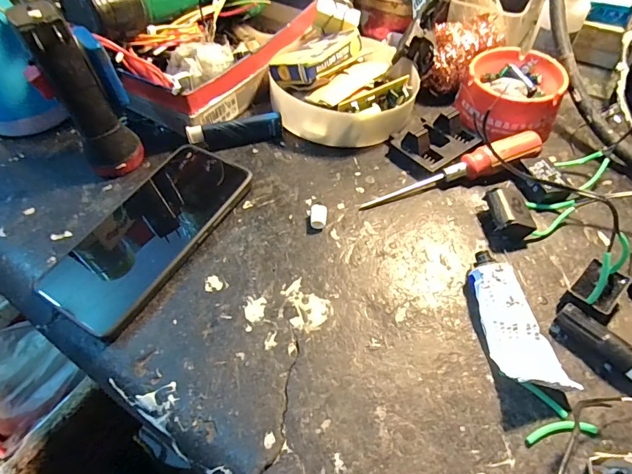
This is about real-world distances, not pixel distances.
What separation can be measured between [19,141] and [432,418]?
1.379ft

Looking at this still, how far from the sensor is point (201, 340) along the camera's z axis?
10.25 inches

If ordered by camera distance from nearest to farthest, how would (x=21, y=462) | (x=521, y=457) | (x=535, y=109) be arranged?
(x=521, y=457), (x=21, y=462), (x=535, y=109)

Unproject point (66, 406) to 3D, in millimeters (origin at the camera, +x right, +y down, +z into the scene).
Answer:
(-189, 129, 309)

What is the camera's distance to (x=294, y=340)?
25.7 centimetres

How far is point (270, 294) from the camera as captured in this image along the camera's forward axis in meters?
0.276

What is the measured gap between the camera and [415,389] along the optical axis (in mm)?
238

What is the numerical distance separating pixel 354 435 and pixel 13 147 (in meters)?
0.387

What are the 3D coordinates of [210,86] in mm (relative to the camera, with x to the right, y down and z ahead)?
(-89, -127, 345)

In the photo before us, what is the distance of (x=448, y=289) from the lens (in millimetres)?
273

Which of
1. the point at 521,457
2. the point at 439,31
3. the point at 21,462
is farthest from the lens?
the point at 439,31

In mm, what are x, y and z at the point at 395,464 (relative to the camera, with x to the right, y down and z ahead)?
(42, 121, 217)

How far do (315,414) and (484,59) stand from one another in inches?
13.23

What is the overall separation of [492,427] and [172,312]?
208 millimetres

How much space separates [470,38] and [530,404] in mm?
306

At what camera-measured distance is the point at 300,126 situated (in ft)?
1.162

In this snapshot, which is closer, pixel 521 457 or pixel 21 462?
pixel 521 457

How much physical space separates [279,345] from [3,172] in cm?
30.1

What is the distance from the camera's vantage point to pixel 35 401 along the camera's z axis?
319 mm

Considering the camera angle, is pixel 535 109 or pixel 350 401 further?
pixel 535 109

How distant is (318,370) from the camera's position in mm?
244

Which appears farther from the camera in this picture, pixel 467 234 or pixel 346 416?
pixel 467 234

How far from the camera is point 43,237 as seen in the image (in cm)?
31.7
